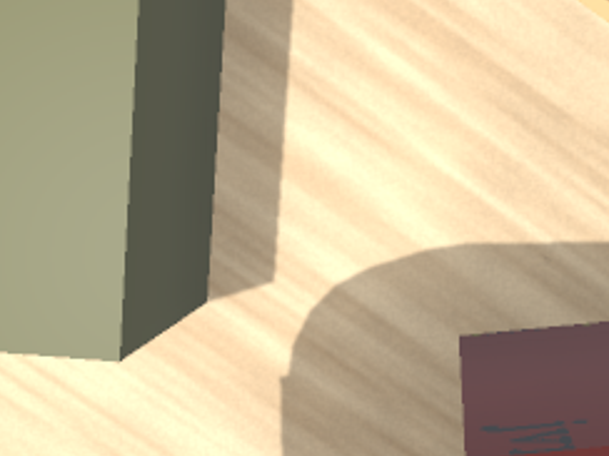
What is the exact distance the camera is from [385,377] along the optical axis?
0.227 m

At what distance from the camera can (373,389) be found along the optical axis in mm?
228

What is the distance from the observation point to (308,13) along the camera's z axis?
224 millimetres

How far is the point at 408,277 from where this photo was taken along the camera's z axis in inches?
8.87

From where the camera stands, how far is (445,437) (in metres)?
0.227

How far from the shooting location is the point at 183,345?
231mm

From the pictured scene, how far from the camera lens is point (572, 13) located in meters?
0.218

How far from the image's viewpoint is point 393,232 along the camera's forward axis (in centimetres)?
22.5

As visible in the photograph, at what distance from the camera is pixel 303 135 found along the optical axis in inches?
8.88
